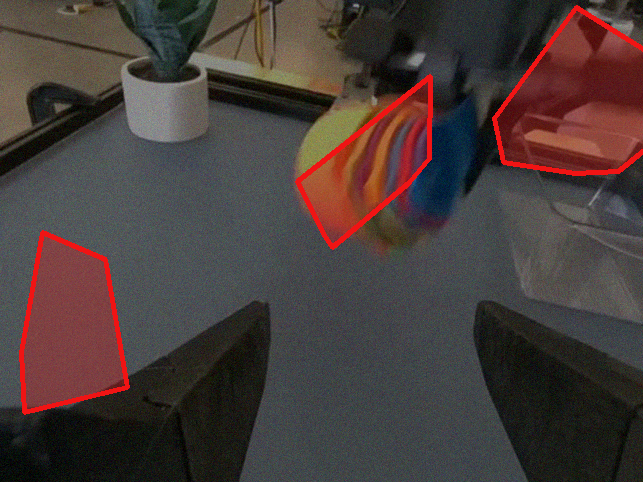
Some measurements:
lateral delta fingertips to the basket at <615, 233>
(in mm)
right by 206
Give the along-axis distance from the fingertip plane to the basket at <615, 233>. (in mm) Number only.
221
